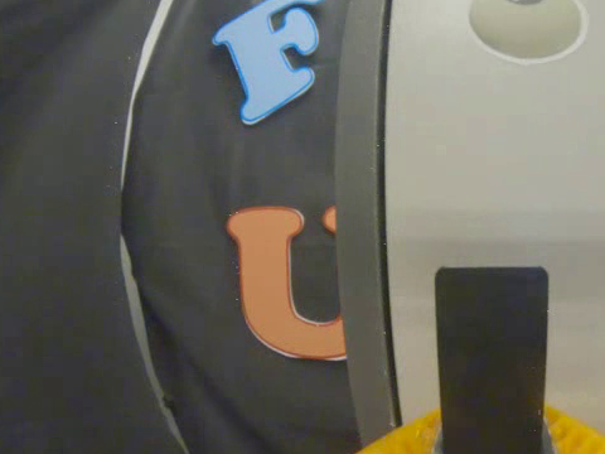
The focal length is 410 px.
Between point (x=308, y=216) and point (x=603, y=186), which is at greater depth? Point (x=308, y=216)
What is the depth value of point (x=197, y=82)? 86.8 centimeters
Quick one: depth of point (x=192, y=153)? 84.3 centimeters
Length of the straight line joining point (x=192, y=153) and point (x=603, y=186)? 82.7 centimeters
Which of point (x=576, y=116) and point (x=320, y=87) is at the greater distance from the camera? Point (x=320, y=87)
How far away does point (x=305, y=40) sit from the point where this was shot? 77.5 centimeters
